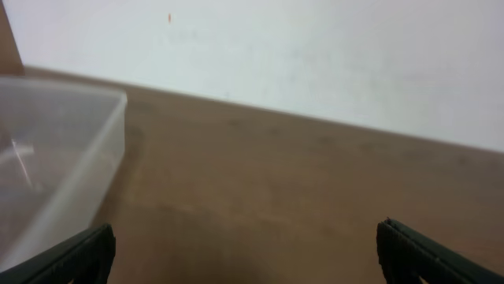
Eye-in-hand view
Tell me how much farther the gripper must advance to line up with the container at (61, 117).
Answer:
The container at (61, 117): 28.9 cm.
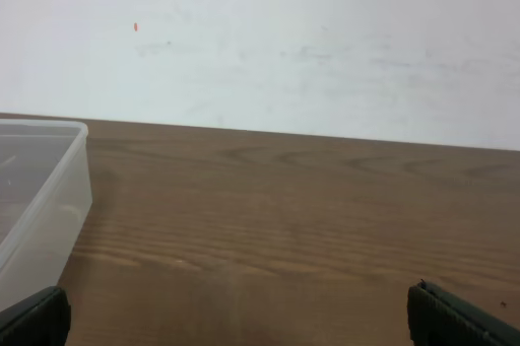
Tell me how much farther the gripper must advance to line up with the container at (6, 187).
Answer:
The container at (6, 187): 28.4 cm.
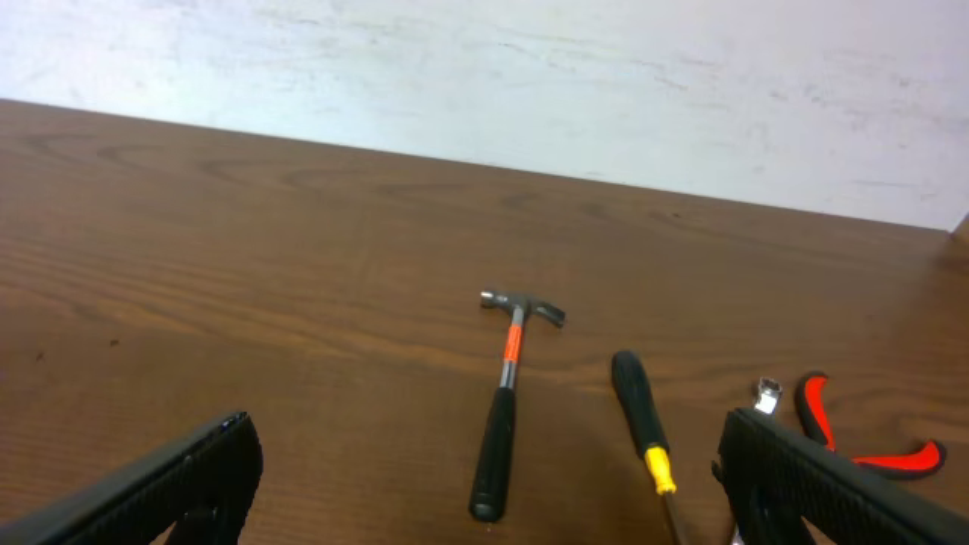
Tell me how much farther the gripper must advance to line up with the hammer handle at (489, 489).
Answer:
The hammer handle at (489, 489): 10.9 cm.
